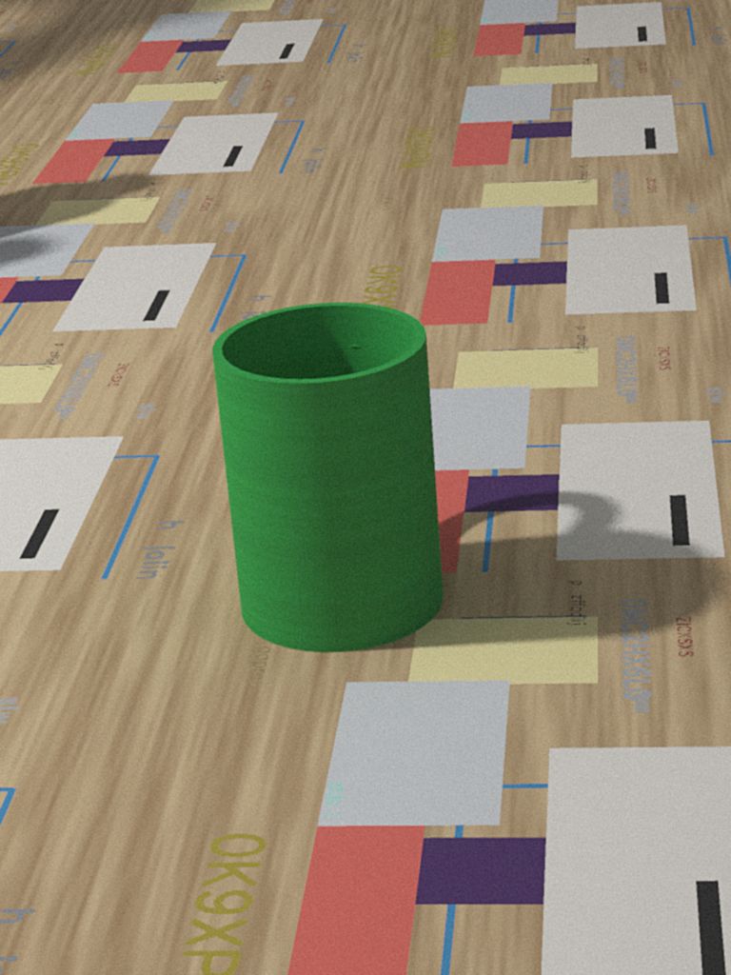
The mug at 330,474 measures 2.5 inches across.
The distance from the camera to the mug at 330,474 is 25.1 inches.
